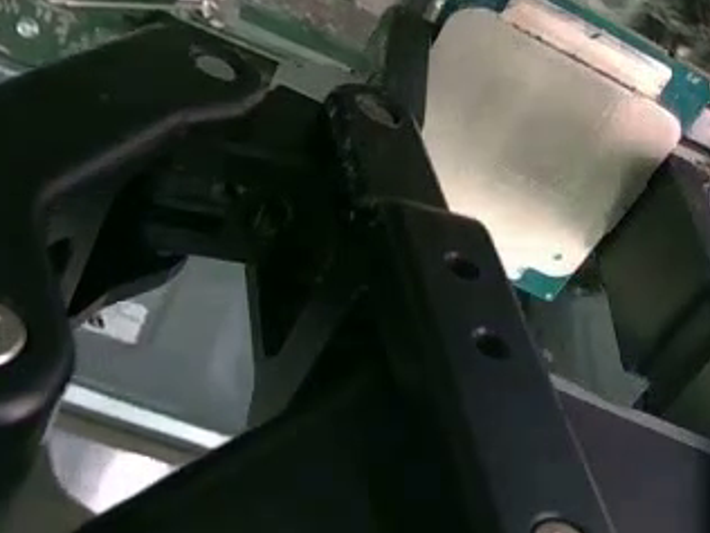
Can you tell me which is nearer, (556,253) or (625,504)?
(625,504)

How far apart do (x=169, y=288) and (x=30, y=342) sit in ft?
0.829

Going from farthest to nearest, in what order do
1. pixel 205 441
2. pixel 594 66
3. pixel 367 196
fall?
pixel 205 441 > pixel 594 66 > pixel 367 196

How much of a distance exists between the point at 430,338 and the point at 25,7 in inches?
12.87

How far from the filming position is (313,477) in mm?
74

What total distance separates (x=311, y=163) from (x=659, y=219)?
2.44 inches

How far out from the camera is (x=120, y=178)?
0.093 meters

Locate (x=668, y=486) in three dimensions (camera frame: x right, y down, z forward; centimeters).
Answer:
(3.0, 2.1, 8.6)

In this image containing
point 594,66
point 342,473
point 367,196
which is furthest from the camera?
point 594,66

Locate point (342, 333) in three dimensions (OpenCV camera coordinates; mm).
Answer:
(-1, 7, 95)

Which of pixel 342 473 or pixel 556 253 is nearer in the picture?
pixel 342 473

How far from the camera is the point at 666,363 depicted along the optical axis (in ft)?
0.423

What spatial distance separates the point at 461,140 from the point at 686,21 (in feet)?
0.730

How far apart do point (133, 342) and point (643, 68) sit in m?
0.205

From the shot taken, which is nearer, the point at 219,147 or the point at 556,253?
the point at 219,147

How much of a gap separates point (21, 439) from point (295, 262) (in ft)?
0.160

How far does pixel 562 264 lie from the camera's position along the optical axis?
15.6cm

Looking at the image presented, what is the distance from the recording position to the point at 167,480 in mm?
71

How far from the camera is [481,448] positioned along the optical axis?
6.9 cm

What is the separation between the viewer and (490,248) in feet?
0.311

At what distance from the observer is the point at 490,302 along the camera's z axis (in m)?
0.086

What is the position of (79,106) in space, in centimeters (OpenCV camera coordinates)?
(-2.8, -1.6, 9.3)

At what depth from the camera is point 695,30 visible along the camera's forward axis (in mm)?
323
